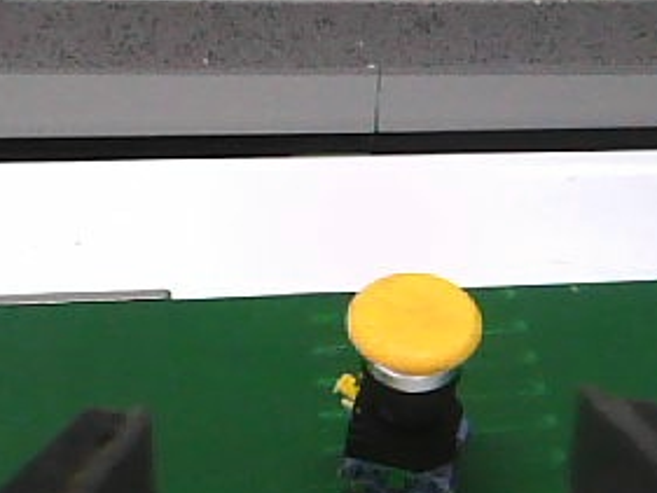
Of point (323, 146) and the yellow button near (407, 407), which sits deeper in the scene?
point (323, 146)

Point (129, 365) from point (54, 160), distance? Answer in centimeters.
23.2

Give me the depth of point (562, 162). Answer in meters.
0.617

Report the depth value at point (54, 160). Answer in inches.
23.9

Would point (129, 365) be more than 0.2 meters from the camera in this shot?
Yes

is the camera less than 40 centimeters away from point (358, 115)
No

